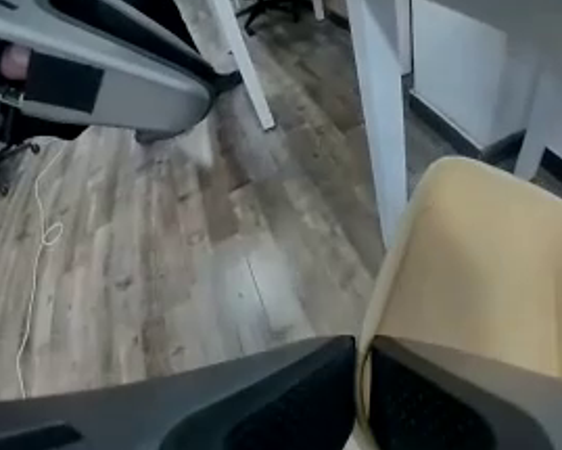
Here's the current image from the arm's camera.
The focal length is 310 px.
Point x=297, y=312 appears at a camera distance of 841 mm.
Along the optical axis, point x=205, y=195 lies beyond point x=517, y=63 by 621 mm.
From the lens, point x=151, y=220 is about 1232 mm away.
Of point x=423, y=59 and point x=306, y=65, the one sitting further away is point x=306, y=65.
Point x=364, y=181 has a depth from the camera of 1019 mm.
